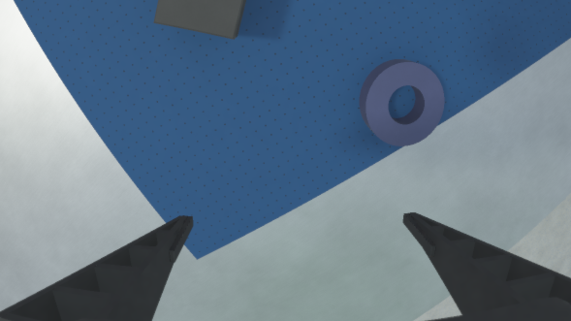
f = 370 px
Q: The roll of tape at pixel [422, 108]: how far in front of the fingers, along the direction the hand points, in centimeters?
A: 14cm
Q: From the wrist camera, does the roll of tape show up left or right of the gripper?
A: right
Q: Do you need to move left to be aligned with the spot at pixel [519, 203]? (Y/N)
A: N
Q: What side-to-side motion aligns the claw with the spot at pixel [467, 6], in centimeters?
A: right by 15cm
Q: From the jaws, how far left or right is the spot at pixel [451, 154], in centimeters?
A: right by 15cm
